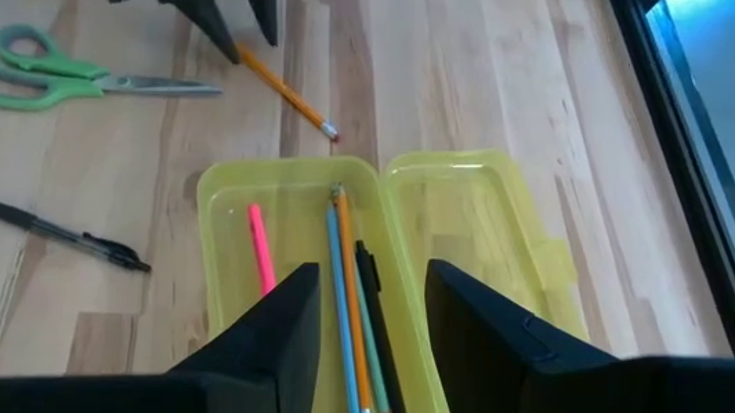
Suppose the pink marker @ column 254, row 214 gets flicked horizontally so it crosses the whole picture before leaving. Does it go left or right?
right
Suppose someone nudged the pink marker @ column 254, row 214 farther from the gripper. In the camera's view, would it shift right or left?
left
